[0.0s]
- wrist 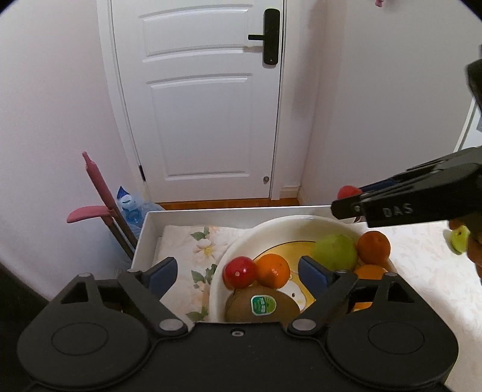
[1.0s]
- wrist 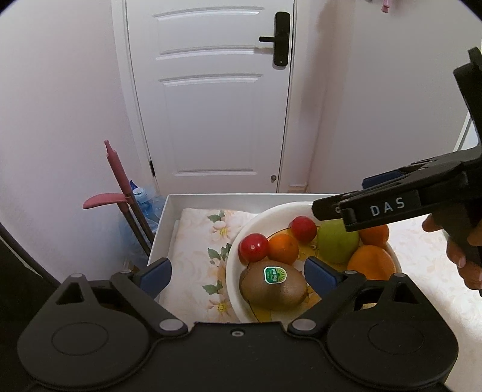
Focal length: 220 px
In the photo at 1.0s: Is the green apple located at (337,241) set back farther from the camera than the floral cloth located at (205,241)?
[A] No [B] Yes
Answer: [A] No
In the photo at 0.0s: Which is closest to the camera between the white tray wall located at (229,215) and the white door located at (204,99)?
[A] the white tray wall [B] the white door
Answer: [A] the white tray wall
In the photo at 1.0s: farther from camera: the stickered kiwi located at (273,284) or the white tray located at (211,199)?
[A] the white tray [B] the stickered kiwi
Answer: [A] the white tray
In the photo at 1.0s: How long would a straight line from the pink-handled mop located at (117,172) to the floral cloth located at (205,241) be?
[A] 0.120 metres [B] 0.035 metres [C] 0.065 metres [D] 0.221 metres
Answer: [D] 0.221 metres
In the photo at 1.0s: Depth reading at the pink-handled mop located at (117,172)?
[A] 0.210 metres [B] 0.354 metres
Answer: [B] 0.354 metres
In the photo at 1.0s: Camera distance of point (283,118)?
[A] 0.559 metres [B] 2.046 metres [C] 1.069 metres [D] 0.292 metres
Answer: [C] 1.069 metres
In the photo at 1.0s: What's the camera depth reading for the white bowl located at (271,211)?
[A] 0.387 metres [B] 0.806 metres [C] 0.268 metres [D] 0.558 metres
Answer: [C] 0.268 metres
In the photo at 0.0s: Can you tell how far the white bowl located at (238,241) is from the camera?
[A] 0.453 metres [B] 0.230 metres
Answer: [B] 0.230 metres
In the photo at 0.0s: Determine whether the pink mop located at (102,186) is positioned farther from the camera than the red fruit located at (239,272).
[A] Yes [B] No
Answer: [A] Yes
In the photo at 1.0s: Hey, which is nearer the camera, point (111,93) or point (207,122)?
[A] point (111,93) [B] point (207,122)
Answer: [A] point (111,93)
